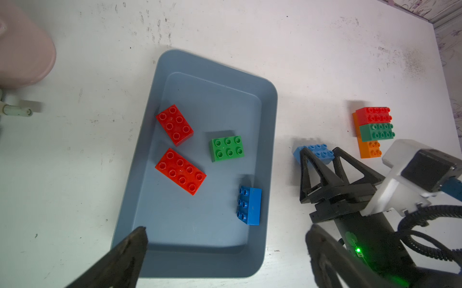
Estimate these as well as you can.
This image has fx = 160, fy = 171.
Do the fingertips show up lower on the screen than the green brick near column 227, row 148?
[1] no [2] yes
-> 2
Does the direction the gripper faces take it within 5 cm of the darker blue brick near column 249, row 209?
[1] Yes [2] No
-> 2
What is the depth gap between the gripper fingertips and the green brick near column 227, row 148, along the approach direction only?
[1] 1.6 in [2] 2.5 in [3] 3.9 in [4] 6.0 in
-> 4
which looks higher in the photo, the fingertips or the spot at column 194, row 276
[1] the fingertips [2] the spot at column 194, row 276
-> 1
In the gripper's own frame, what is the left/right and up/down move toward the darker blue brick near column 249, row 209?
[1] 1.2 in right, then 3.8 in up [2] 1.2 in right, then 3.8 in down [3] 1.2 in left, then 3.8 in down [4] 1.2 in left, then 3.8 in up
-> 2
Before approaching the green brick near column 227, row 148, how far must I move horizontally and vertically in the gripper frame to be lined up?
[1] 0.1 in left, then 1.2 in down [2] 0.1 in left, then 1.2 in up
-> 1
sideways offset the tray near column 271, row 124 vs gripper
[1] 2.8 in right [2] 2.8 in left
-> 1
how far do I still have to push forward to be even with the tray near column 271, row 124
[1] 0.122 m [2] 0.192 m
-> 2
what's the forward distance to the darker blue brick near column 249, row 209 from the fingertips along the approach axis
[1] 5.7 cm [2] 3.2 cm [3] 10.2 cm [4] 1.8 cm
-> 3
